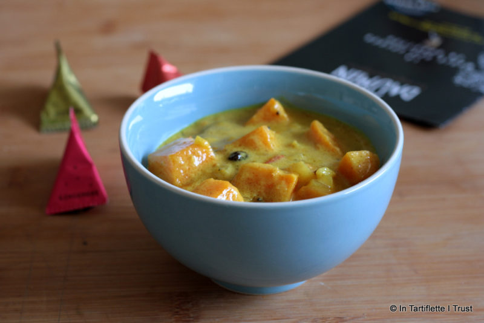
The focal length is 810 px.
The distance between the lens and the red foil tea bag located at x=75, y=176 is 0.470m.
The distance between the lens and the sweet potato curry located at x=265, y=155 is 0.415m.
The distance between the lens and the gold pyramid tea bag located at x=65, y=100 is 0.555m.
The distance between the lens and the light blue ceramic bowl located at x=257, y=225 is 0.348m.
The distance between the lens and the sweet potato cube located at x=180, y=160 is 0.399m.
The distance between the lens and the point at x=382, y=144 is 0.416m.
